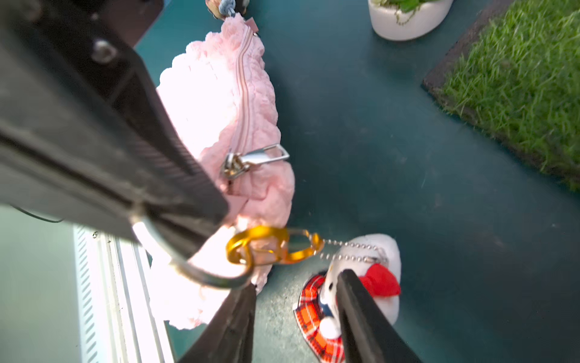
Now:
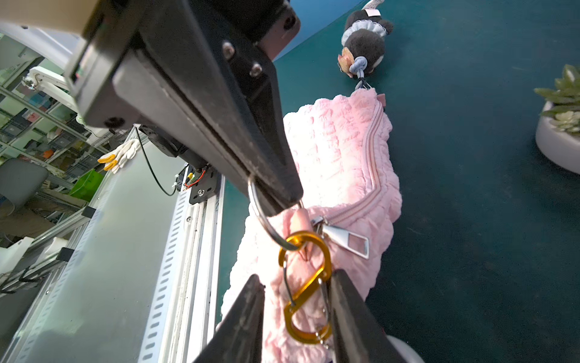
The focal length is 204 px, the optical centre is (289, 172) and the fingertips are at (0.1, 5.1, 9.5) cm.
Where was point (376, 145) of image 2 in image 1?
[245, 64]
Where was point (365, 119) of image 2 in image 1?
[236, 45]
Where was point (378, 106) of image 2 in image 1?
[246, 29]
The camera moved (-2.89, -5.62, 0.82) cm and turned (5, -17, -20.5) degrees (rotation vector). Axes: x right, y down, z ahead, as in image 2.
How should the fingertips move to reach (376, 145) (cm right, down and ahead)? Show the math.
In image 1: (245, 64)
Lens distortion: small, but non-square pixels can throw off triangulation
Depth by eye ≈ 20.4 cm
Right of the camera ≈ 8.7 cm
Down from the camera ≈ -2.5 cm
Offset = (right, down, depth) - fingertips = (8.7, -2.5, 20.4) - (0.1, 5.1, 9.5) = (8.6, -7.6, 10.9) cm
Would the fingertips close on that exact spot? no
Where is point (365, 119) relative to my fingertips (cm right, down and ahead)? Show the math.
In image 1: (236, 45)
Lens distortion: small
Corrected for the turn = (236, 45) rotated by (-5, 17, 20.5) degrees = (340, 69)
Shift in y = 69 - 119 = -50 px
Pixels from centre = 69 - 172 = -103 px
Depth = (focal length * move down - pixels from centre * move ahead) / shift = (204 * (-5.62) - (-103) * 0.82) / (-50) = (-1146.48 - (-84.46)) / (-50) = -1062.02 / (-50) = 21.2 cm
Right of the camera ≈ 7.9 cm
Down from the camera ≈ -5.2 cm
Offset = (right, down, depth) - fingertips = (7.9, -5.2, 21.2) - (0.1, 5.1, 9.5) = (7.8, -10.3, 11.7) cm
Would the fingertips close on that exact spot? no
